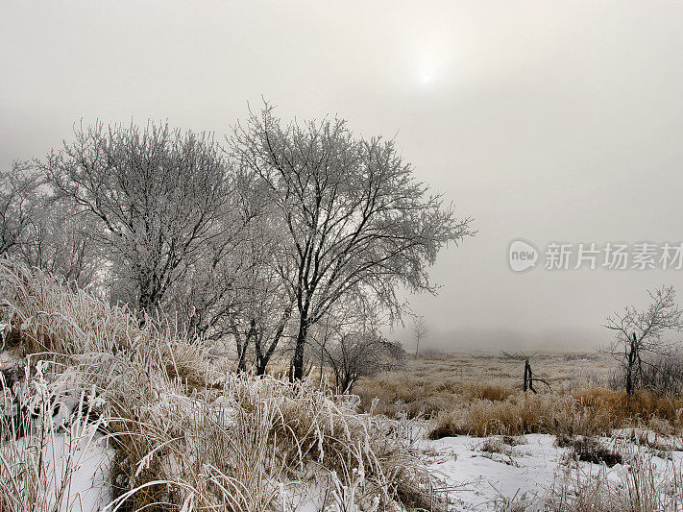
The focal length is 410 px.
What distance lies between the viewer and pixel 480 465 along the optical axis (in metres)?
5.50

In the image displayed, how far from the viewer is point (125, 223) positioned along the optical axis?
11217mm

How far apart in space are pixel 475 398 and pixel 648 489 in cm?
1159

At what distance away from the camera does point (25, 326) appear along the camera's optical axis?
12.5 feet

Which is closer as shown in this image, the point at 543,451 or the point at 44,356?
the point at 44,356

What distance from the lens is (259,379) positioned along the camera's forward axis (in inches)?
151

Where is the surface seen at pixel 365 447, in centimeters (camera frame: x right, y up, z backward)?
(16, -130, -283)

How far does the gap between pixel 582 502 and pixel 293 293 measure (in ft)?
39.1

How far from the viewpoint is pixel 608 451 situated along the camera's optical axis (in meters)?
5.62

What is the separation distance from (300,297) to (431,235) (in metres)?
5.08

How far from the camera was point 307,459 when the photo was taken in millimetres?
3014

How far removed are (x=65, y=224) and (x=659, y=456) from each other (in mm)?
16653

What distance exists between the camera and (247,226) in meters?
12.5

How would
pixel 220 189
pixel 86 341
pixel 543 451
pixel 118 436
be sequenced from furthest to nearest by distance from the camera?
pixel 220 189 → pixel 543 451 → pixel 86 341 → pixel 118 436

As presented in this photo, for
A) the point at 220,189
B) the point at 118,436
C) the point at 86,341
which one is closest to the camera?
the point at 118,436

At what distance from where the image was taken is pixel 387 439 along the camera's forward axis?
353cm

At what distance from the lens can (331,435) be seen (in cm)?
316

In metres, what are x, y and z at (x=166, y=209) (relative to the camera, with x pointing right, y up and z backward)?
(-4.67, 1.23, -11.03)

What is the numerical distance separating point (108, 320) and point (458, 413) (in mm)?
8043

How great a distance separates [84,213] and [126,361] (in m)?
9.93

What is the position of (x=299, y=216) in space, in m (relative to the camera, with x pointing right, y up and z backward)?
(-1.50, 1.40, -14.67)

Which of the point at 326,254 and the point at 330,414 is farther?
the point at 326,254

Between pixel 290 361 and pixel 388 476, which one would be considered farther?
pixel 290 361
